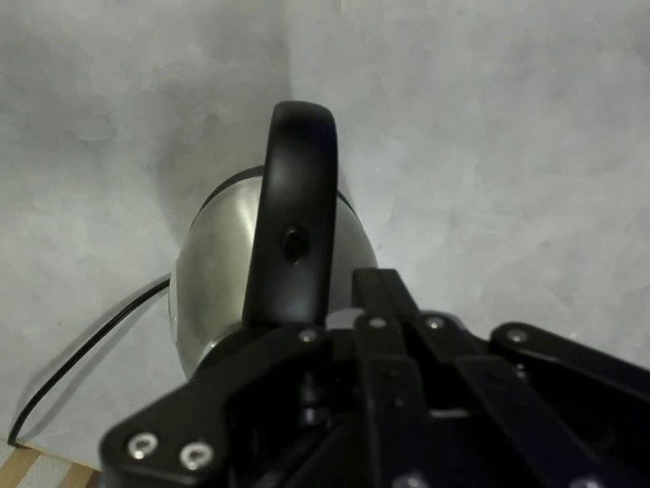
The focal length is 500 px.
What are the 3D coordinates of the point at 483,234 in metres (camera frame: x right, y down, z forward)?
(0.150, -0.009, 0.483)

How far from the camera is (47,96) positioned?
0.414 meters

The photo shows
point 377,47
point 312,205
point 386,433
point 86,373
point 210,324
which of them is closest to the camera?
point 386,433

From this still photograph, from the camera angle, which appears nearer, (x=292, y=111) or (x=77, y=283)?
(x=292, y=111)

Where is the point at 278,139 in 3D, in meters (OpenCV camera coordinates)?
(-0.023, -0.052, 0.245)

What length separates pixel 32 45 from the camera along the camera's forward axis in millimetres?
400

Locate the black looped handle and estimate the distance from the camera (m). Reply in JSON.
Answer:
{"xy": [300, 156], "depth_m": 0.241}

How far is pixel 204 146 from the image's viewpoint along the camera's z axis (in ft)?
1.436

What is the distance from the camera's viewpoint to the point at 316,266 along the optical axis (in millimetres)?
236

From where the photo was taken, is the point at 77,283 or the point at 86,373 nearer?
the point at 77,283

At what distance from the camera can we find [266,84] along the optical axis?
42.5 centimetres

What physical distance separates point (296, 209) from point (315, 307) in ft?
0.156

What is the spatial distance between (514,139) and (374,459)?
0.433 meters

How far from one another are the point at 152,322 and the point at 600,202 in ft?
1.463

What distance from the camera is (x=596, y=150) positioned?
0.465 meters

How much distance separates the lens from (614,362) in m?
0.114

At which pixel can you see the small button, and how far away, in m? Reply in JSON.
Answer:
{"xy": [294, 245], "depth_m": 0.236}

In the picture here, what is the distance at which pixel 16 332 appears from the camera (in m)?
0.484

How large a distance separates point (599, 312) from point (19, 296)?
0.578 meters
